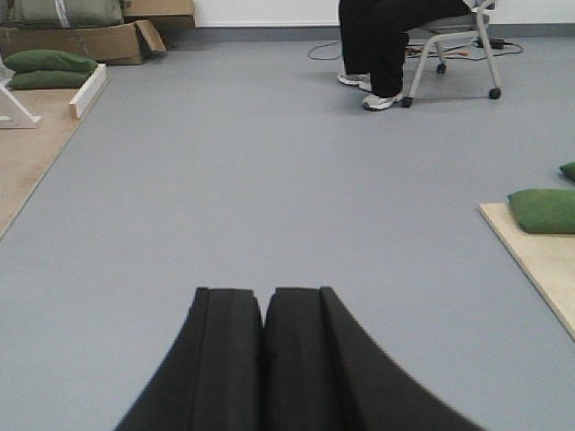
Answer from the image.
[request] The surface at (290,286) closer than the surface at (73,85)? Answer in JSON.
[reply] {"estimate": true}
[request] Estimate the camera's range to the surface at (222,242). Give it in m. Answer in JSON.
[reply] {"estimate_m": 1.72}
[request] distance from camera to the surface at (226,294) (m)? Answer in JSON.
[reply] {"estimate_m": 0.14}
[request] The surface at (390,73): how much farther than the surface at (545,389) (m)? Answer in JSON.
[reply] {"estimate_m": 1.39}
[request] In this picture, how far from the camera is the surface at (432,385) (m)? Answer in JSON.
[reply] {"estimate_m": 1.25}
